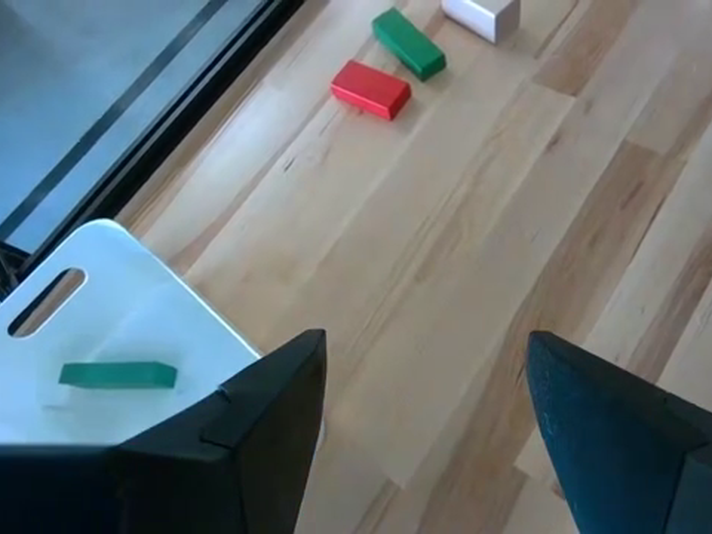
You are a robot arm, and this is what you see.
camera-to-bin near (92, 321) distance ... 13.8 in
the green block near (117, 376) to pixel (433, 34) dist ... 14.2 in
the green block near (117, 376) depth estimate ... 13.0 in
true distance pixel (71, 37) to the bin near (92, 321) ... 86.4 in
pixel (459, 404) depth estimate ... 11.3 in
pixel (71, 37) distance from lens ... 80.9 in
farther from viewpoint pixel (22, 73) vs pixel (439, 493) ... pixel (22, 73)
